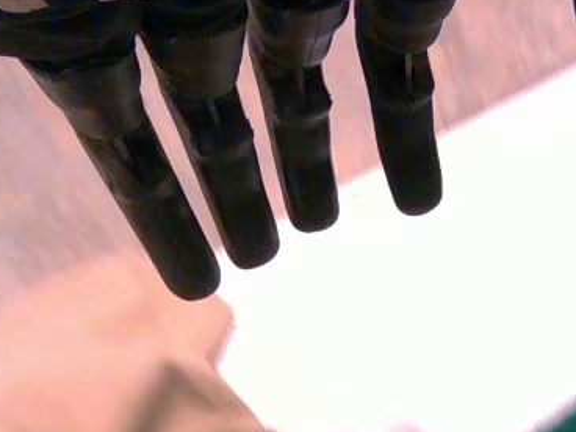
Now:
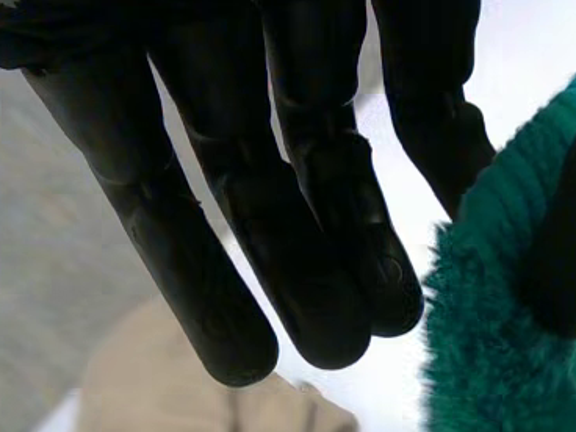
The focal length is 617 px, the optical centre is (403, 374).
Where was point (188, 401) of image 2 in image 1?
[41, 415]
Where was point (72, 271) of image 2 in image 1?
[62, 212]
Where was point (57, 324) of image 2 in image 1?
[22, 273]
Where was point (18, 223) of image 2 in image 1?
[8, 129]
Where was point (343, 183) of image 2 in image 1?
moved
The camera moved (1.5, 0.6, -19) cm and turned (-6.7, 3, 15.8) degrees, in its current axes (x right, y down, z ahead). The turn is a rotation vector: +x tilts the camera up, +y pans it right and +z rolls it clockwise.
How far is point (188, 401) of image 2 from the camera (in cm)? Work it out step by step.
Same point in image 1: (41, 415)
Lens distortion: small
Without the rotation = (41, 415) rotated by (6.7, -3, -15.8) degrees = (16, 447)
Disparity in x = 16 - 188 = -172 px
Pixels from centre = 16 - 403 = -387 px
Depth = (focal length · move right - pixels from centre · move ahead) / disparity = (617 · 1.5 - (-387) · (-19)) / (-172) = (925.5 - 7353) / (-172) = -6427.5 / (-172) = 37.4 cm
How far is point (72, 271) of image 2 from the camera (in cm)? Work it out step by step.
Same point in image 1: (62, 212)
Lens distortion: small
Without the rotation = (62, 212) rotated by (6.7, -3, -15.8) degrees = (-36, 238)
Disparity in x = -36 - 72 = -108 px
Pixels from centre = -36 - 403 = -439 px
Depth = (focal length · move right - pixels from centre · move ahead) / disparity = (617 · 1.5 - (-439) · (-19)) / (-108) = (925.5 - 8341) / (-108) = -7415.5 / (-108) = 68.7 cm
